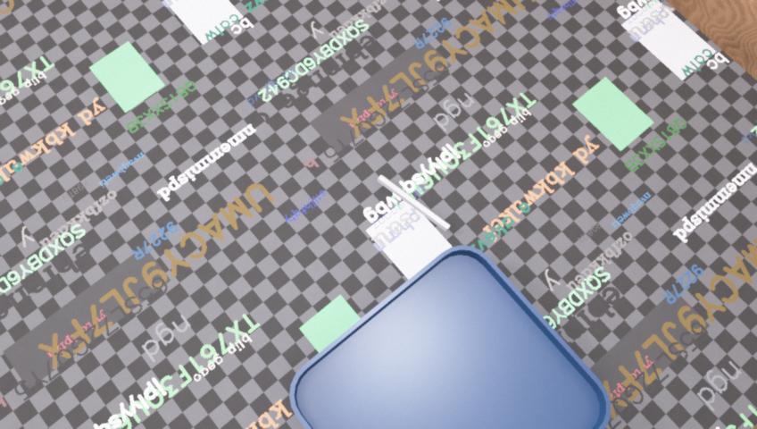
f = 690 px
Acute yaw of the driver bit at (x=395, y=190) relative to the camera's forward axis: 52 deg
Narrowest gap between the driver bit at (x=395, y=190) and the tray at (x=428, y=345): 0.8 in
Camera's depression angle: 72 deg
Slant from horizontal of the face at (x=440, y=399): 0 deg
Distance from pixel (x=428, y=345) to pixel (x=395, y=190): 5.8 in
